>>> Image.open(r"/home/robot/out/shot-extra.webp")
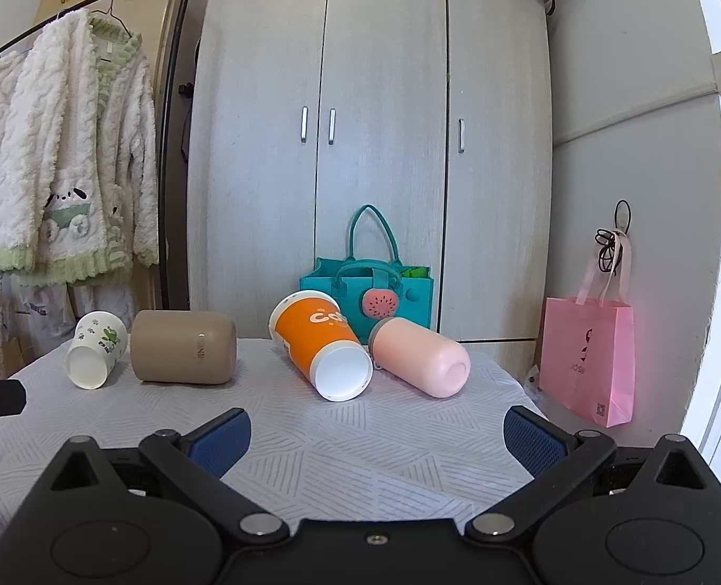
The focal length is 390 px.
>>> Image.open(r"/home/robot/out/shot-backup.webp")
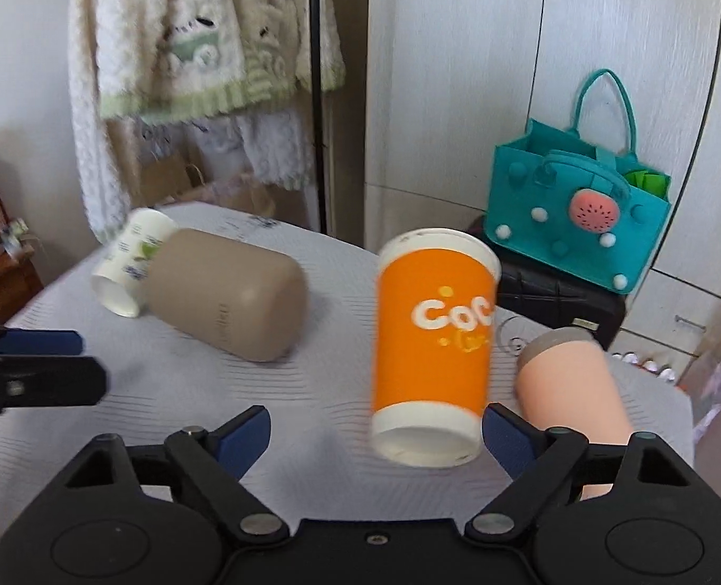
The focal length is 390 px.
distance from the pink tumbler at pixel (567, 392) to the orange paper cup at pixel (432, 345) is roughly 82 mm
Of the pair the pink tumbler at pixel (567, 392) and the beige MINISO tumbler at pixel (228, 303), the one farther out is the beige MINISO tumbler.
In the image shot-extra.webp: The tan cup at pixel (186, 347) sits 350 mm from the camera.
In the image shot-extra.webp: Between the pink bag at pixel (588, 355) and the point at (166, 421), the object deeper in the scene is the pink bag at pixel (588, 355).
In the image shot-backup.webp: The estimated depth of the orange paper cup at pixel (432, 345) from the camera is 201 mm.
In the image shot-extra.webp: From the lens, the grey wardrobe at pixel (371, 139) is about 996 mm away.
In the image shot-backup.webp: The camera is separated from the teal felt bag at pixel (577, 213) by 514 mm.
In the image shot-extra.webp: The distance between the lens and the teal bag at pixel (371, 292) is 844 mm.
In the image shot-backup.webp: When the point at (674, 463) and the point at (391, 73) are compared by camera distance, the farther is the point at (391, 73).
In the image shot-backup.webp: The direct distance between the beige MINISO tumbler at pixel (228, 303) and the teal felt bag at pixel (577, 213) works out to 507 mm.
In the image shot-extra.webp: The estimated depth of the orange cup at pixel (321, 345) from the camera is 364 mm.
